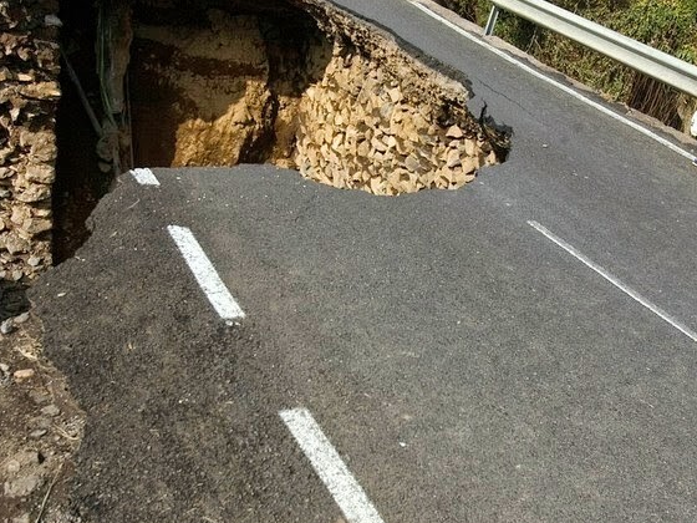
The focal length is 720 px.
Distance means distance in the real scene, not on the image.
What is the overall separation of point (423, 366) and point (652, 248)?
298cm

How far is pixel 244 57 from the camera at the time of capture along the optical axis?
999 cm

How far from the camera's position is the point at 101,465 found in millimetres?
3353

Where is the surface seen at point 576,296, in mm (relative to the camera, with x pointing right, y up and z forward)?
(1680, -261, 5253)

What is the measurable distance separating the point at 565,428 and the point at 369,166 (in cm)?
545

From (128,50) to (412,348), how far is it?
6382 mm

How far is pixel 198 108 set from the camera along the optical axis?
32.4 ft

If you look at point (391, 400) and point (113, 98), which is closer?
point (391, 400)

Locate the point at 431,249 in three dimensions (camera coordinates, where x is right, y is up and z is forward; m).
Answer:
(0.64, 0.09, 5.54)

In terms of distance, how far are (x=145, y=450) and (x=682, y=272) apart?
4.54 meters

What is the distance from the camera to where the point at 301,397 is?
12.7 feet

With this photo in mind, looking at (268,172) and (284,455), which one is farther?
(268,172)

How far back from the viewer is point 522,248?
5.75m

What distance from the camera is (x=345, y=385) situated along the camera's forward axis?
4019 millimetres

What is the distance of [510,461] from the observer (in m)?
3.73

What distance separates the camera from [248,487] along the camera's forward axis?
3.34 meters

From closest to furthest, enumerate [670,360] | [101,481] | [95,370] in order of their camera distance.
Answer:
[101,481], [95,370], [670,360]

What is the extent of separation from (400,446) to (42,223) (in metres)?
5.22

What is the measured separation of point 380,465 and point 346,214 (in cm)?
269

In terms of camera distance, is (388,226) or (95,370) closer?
(95,370)

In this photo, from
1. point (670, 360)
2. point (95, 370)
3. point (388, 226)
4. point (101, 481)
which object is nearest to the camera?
point (101, 481)

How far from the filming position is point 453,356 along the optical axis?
441 cm

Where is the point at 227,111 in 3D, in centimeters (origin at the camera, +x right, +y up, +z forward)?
(-168, 208, 1003)
